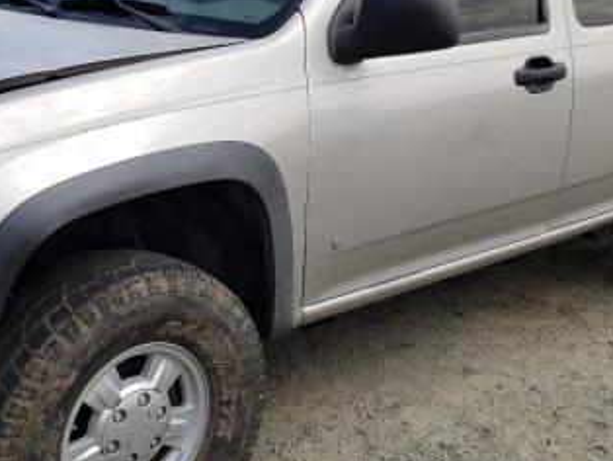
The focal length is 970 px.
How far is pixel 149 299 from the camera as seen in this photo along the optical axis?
2.42 metres

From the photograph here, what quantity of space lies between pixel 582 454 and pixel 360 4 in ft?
5.55

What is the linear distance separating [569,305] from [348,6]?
2310 mm

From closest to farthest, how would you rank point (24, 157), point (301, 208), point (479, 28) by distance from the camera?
point (24, 157) < point (301, 208) < point (479, 28)

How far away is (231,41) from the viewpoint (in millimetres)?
2705

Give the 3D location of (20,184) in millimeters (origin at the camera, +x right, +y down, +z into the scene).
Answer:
(-646, -103, 2164)

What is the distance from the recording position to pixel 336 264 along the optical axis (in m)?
3.04

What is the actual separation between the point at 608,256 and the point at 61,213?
12.7ft

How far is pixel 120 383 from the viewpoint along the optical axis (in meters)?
2.49

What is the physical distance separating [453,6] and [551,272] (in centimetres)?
266

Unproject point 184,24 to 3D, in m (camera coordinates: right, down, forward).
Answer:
(-0.37, -0.62, 2.91)

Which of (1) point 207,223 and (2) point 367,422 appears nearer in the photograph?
(1) point 207,223

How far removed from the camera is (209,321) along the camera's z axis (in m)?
2.56

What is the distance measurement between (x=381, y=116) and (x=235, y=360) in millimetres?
868

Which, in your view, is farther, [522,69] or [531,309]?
[531,309]

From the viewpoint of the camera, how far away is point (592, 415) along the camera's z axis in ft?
11.9

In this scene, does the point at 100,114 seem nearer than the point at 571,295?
Yes

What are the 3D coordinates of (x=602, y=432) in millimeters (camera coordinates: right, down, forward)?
(1024, 698, 3512)

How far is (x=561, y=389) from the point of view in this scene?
381cm

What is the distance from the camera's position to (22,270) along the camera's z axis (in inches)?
95.6

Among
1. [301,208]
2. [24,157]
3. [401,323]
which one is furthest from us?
[401,323]

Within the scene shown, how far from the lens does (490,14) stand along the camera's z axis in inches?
134

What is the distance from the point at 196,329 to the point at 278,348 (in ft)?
5.00
